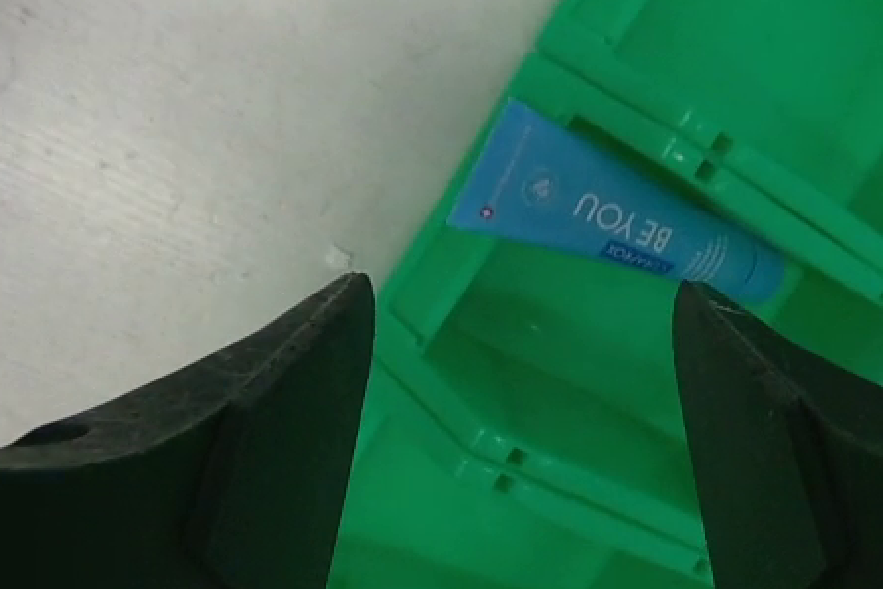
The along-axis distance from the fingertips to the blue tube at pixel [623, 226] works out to 87 millimeters.
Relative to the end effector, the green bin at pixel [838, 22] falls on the right.
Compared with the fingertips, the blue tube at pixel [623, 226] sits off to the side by 34 millimeters to the right.
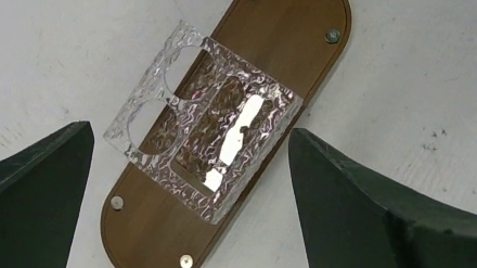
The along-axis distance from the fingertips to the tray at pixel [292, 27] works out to 184 millimeters.
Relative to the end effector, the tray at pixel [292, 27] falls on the right.
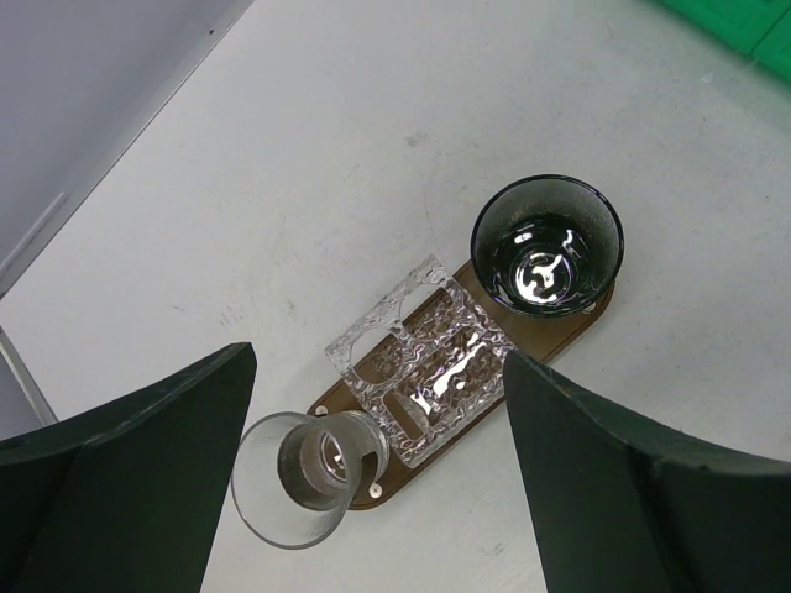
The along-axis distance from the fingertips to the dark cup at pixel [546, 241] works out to 159 millimeters.
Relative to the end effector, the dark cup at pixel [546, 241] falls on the right.
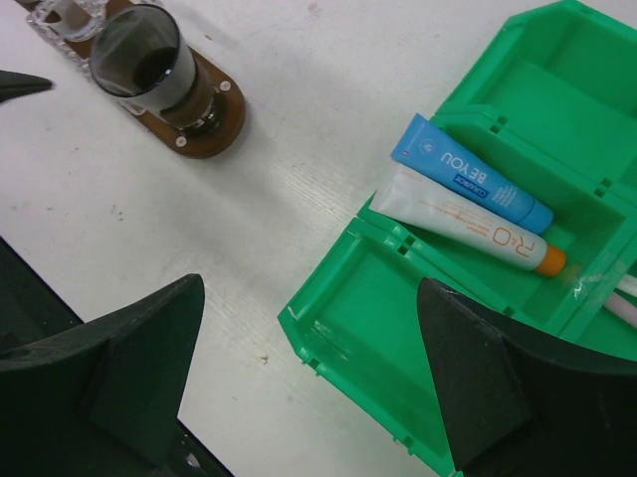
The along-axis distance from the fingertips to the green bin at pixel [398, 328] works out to 91 millimeters.
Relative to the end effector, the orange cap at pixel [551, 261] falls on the right.
